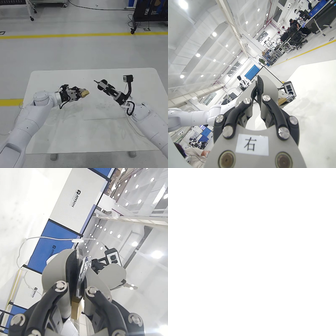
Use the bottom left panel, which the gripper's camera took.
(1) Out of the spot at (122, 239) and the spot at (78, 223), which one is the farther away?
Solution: The spot at (122, 239).
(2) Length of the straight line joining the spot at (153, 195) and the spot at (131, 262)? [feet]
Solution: 15.7 feet.
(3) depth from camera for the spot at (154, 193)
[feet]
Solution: 26.6 feet.
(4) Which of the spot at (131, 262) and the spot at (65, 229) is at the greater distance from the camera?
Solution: The spot at (131, 262).
